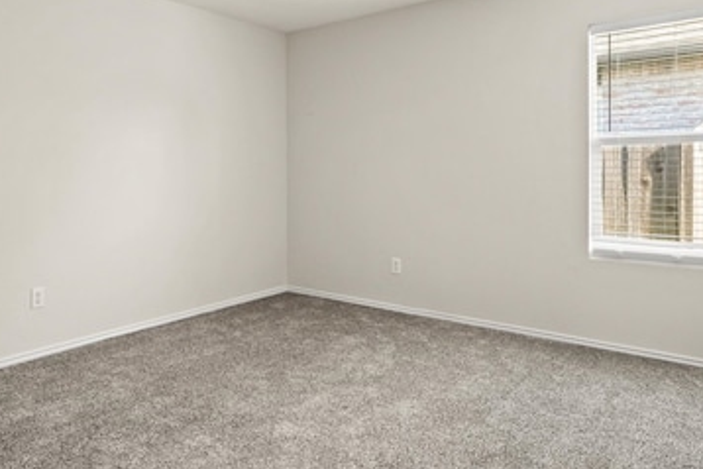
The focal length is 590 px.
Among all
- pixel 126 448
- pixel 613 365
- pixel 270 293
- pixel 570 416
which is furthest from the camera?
pixel 270 293

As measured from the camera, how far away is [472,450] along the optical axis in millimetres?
2726

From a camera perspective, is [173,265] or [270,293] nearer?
[173,265]

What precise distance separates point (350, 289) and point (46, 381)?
9.12 feet

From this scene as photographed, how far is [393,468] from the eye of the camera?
2.52 m

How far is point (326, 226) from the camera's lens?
17.9 feet

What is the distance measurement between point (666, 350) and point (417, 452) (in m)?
2.16

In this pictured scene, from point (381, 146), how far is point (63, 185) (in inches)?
102

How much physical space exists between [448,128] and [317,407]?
2.52m

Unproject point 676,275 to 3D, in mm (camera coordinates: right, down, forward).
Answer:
(1913, 222, 4002)

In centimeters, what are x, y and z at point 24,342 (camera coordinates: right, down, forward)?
(-205, 68, 351)

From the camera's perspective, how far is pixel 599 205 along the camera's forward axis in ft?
14.0

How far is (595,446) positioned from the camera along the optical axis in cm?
285

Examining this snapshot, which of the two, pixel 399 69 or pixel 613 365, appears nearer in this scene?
pixel 613 365

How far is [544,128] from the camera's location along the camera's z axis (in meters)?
4.34

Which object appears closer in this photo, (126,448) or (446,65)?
(126,448)

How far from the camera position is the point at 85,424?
270cm

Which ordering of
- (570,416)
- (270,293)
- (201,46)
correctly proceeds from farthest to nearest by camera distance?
(270,293), (201,46), (570,416)

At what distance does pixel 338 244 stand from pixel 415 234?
763 mm

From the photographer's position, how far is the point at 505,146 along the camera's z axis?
4.49 m

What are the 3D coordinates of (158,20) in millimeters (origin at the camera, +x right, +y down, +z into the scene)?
(-1471, -1629, 4211)

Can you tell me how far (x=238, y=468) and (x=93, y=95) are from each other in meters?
2.66

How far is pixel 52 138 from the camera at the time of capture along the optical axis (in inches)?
139
